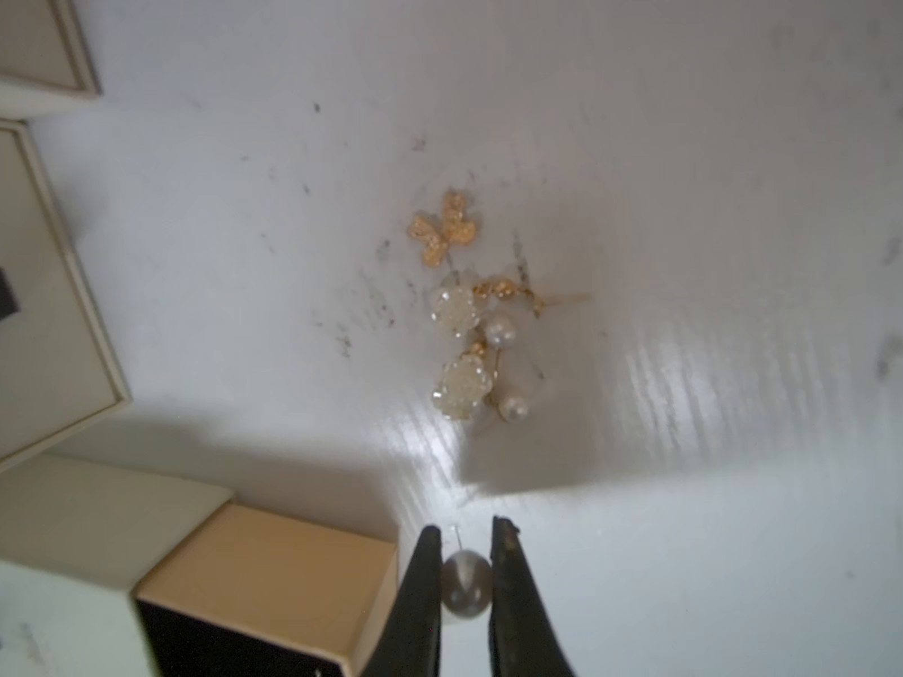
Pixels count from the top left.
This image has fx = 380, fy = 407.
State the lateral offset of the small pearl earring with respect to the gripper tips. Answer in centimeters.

0.2 cm right

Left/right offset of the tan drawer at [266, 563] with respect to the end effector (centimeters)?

5.2 cm left

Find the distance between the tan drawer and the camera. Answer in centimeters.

10.5 cm

